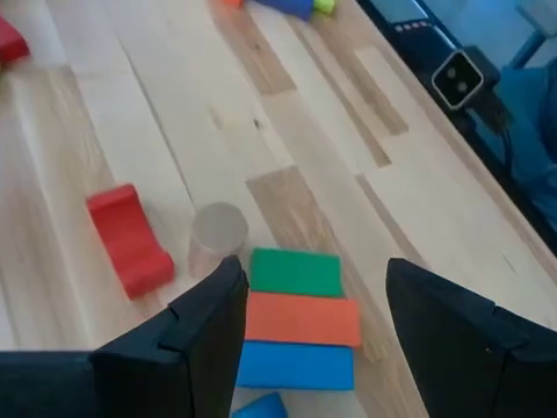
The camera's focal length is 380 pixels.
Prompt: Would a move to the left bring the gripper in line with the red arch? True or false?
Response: True

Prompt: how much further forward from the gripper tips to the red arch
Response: 11.7cm

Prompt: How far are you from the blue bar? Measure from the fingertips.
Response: 13.2cm

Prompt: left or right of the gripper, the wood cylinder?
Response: Left

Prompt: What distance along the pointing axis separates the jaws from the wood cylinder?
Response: 8.5cm

